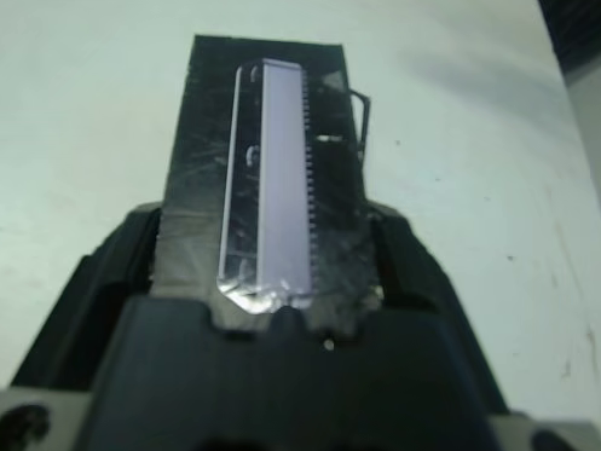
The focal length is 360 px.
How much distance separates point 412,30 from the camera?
339mm

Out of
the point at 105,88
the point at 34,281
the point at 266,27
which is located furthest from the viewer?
the point at 266,27

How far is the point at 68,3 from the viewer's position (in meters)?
0.184

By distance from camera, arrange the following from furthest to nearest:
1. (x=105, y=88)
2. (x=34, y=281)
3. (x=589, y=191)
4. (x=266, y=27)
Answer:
(x=589, y=191) → (x=266, y=27) → (x=105, y=88) → (x=34, y=281)

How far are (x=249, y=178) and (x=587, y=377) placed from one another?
0.254 m

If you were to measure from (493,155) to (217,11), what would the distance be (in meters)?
0.230

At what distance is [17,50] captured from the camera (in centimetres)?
15.8

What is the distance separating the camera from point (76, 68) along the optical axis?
16.8 centimetres

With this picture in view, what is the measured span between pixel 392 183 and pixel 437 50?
18.2cm

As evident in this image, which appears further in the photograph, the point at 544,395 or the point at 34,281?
the point at 544,395

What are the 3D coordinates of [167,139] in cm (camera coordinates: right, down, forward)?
(-6.6, -4.3, 17.3)

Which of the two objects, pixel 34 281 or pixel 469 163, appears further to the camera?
pixel 469 163

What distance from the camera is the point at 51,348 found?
0.194ft

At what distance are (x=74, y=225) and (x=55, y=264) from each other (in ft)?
0.058

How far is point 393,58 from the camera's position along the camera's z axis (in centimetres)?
30.2

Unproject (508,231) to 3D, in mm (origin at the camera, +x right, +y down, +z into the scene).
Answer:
(141, 4, 260)

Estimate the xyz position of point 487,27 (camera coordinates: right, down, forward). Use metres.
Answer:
(0.199, -0.212, 0.409)

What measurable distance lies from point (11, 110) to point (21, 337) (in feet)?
0.327

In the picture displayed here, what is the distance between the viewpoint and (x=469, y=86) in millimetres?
332

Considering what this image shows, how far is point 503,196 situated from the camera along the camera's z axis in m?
0.276

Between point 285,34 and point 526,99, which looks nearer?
point 285,34

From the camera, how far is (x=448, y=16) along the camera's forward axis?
15.16 inches

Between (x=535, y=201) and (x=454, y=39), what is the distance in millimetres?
180
